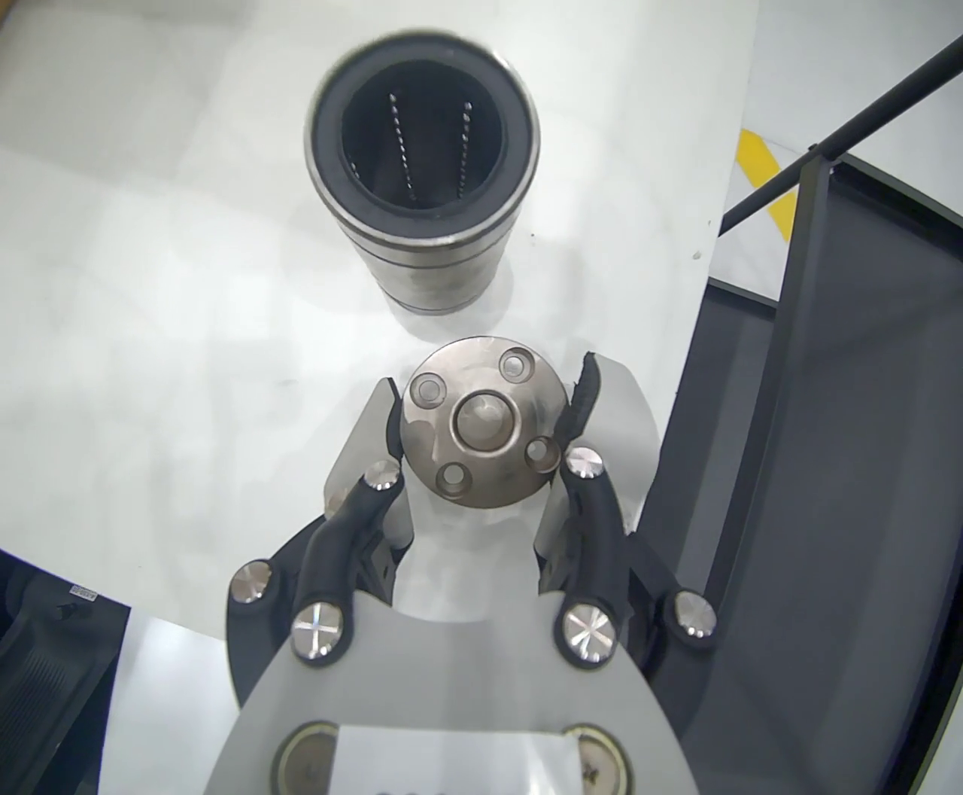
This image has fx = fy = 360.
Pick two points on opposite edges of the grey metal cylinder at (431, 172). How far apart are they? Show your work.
Real size: about 5.1 cm
Edge pixels: (306, 122), (519, 207)
Size in the image = sqrt((519 - 306)^2 + (207 - 122)^2) = 229 px
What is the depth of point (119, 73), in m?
0.141
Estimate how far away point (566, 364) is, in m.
0.152
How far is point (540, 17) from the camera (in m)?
0.152
